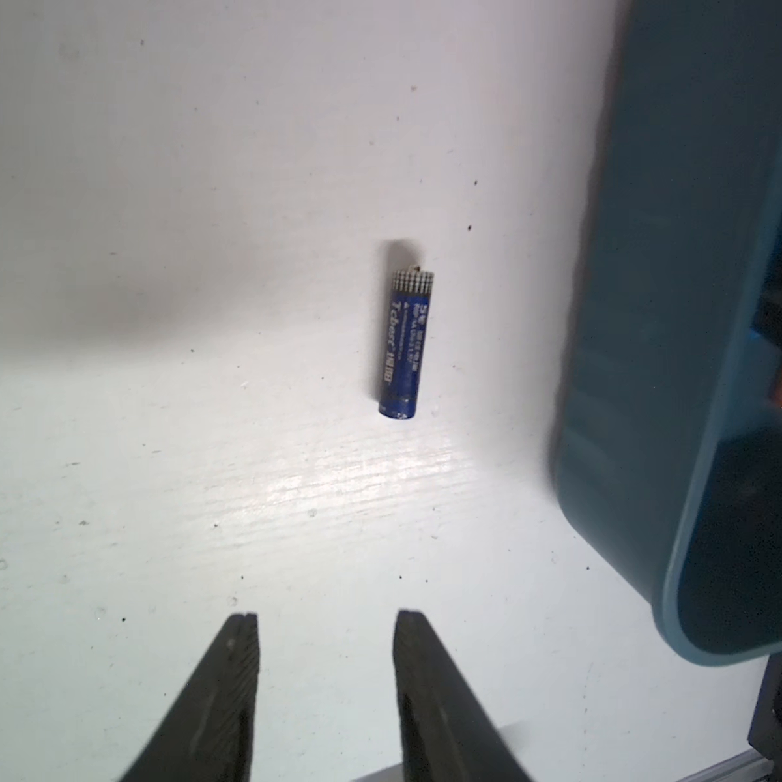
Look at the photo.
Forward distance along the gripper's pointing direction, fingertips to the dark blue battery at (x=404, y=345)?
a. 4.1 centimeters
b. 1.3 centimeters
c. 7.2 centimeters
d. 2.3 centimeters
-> c
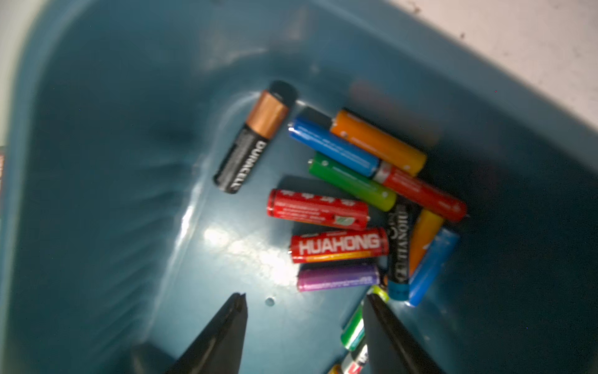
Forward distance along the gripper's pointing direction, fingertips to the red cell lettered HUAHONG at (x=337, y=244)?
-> 1.7 centimeters.
